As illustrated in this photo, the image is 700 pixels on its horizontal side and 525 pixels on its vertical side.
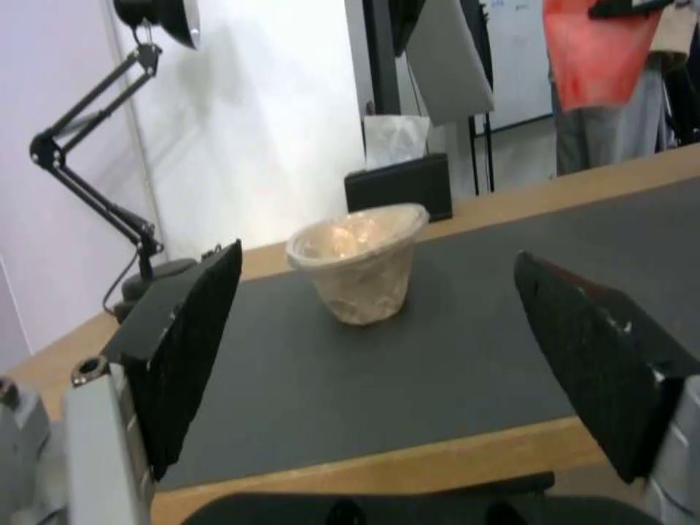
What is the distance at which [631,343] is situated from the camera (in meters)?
0.076

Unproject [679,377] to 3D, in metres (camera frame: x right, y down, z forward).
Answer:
(0.064, 0.017, 0.068)

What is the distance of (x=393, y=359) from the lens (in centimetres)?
29.6

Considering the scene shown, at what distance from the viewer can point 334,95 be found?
2.666ft

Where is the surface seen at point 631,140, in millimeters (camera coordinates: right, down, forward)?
(864, -279, 1079)

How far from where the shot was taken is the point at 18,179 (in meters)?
0.848

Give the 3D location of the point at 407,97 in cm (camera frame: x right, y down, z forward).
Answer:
(44.7, -95.2, 273.6)

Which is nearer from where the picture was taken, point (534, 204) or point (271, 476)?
point (271, 476)

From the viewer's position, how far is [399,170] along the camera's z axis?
664 millimetres

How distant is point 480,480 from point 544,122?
118.40 inches

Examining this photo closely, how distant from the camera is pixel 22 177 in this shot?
33.31 inches

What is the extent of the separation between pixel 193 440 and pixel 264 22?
2.421 feet

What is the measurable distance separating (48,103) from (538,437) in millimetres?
1080

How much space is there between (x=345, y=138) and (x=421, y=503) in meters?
0.812

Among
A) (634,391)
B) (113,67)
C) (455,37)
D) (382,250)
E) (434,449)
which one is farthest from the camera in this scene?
(455,37)

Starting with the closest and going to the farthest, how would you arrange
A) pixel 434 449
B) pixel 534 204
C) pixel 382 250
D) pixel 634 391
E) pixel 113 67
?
pixel 634 391 → pixel 434 449 → pixel 382 250 → pixel 534 204 → pixel 113 67

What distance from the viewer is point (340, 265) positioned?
28.7cm

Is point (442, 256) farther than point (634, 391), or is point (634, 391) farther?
point (442, 256)

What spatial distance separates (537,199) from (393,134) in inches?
11.13

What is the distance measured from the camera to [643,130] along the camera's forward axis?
42.22 inches

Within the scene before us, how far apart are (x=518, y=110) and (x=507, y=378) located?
281.5 centimetres

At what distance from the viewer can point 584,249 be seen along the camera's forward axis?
0.398 m

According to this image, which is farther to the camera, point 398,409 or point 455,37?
point 455,37
